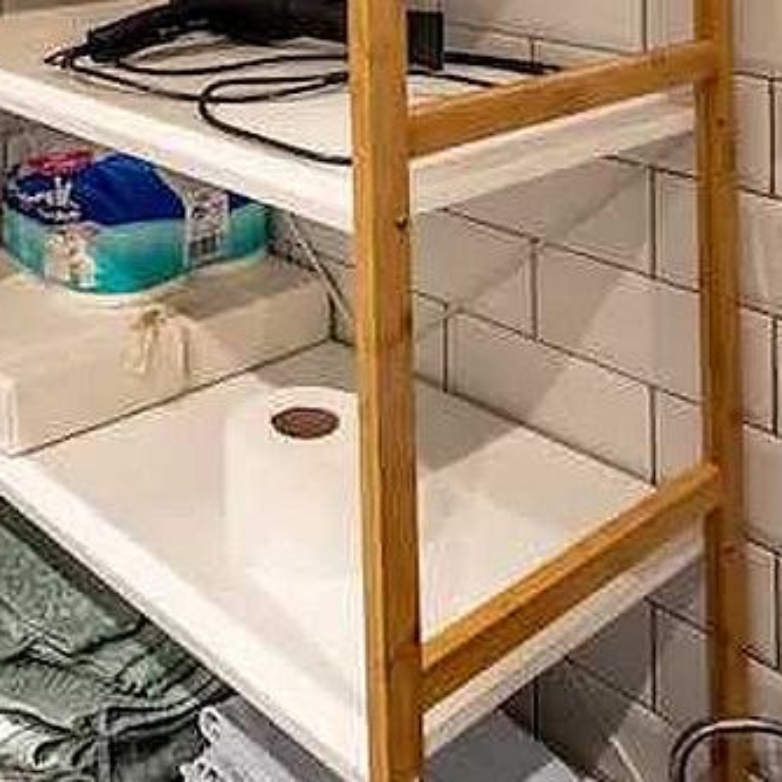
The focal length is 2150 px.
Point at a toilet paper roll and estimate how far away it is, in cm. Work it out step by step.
Location: (293, 483)
Endpoints: (291, 387), (296, 581)
Apparent span = √((296 − 291)² + (581 − 387)²) = 194 px
True span ≈ 11.7 cm
Distance = focal length × true span / apparent span = 2150 × 11.7 / 194 = 129.7 cm
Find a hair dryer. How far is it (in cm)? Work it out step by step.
Location: (247, 12)
Endpoints: (92, 31), (438, 17)
Apparent span = √((438 − 92)² + (31 − 17)²) = 346 px
True span ≈ 21.4 cm
Distance = focal length × true span / apparent span = 2150 × 21.4 / 346 = 133.0 cm
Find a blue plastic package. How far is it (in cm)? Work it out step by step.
Location: (120, 223)
Endpoints: (3, 211), (265, 235)
Apparent span = √((265 − 3)² + (235 − 211)²) = 263 px
True span ≈ 18.3 cm
Distance = focal length × true span / apparent span = 2150 × 18.3 / 263 = 149.6 cm
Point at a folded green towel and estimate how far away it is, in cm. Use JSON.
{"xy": [33, 666], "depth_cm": 138.7}
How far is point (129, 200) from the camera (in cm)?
148.5
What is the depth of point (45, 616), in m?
1.41
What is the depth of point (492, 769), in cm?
125.4
